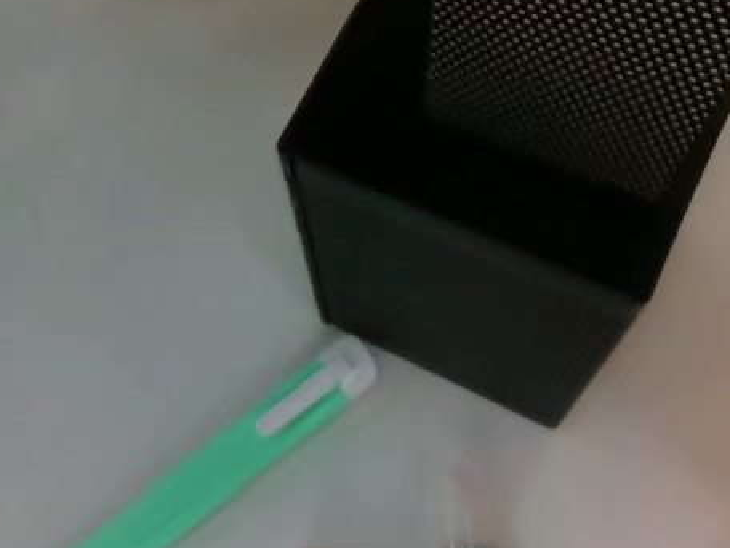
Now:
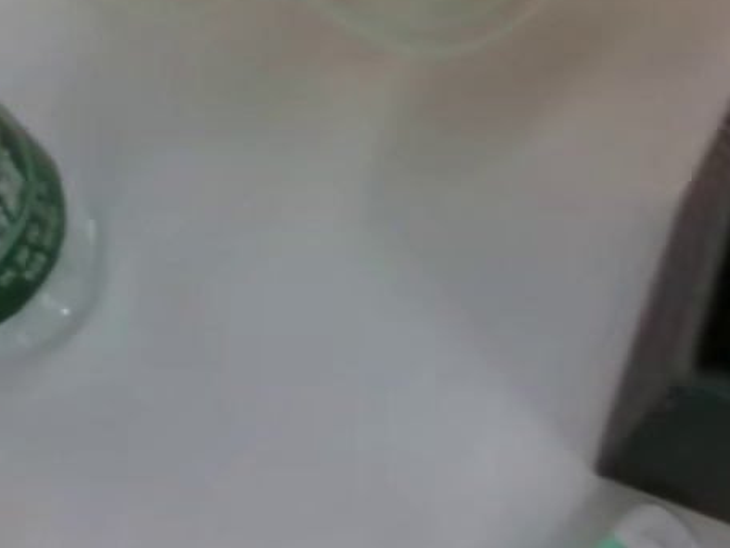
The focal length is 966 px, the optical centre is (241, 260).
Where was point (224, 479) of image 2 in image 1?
[45, 307]
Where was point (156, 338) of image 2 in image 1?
[7, 201]
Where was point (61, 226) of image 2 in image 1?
out of view
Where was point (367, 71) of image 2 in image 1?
[199, 14]
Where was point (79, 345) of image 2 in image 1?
out of view
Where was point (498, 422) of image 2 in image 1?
[254, 277]
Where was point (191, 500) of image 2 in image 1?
[17, 321]
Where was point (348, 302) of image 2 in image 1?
[159, 184]
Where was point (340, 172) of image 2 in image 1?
[167, 88]
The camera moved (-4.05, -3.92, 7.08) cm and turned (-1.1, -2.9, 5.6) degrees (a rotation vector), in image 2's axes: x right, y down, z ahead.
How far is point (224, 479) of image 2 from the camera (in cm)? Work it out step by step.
In image 1: (45, 307)
Lens distortion: small
With the camera's turn undone = (45, 307) rotated by (1.1, 2.9, -5.6) degrees = (100, 304)
Parallax in y = 304 - 479 = -175 px
Pixels from centre = 304 - 260 = 44 px
Depth = (focal length × move down - pixels from centre × move ahead) / parallax = (966 × (-3.92) - 44 × 7.08) / (-175) = (-3786.72 - 311.52) / (-175) = -4098.24 / (-175) = 23.4 cm
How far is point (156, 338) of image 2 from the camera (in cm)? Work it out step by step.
In image 1: (7, 201)
Lens distortion: small
With the camera's turn undone = (7, 201) rotated by (1.1, 2.9, -5.6) degrees = (52, 204)
Parallax in y = 204 - 338 = -134 px
Pixels from centre = 204 - 260 = -56 px
Depth = (focal length × move down - pixels from centre × move ahead) / parallax = (966 × (-3.92) - (-56) × 7.08) / (-134) = (-3786.72 - (-396.48)) / (-134) = -3390.24 / (-134) = 25.3 cm
